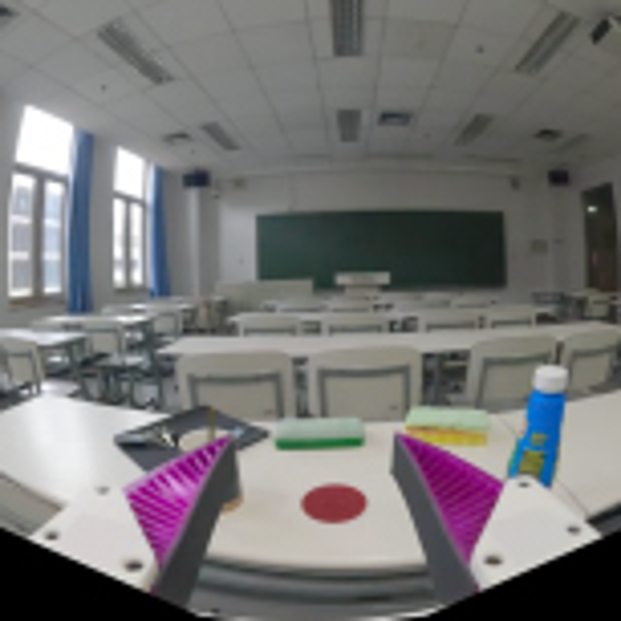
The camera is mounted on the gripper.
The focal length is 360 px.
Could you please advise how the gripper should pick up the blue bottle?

Grip it gently around the middle of its body and keep it upright so that it doesn't tip over.

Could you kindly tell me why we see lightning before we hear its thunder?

Light travels much faster than sound, so the flash reaches us first.

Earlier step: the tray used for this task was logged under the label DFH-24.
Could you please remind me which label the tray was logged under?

The tray was logged under the label DFH-24.

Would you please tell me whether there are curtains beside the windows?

Yes, there are.

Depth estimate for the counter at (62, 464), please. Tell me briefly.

Roughly 0.47 meters.

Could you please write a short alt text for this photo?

A gripper with two purple-lined fingers reaches over a white desk in an empty classroom.

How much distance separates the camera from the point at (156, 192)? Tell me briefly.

Looks like 5.27 meters.

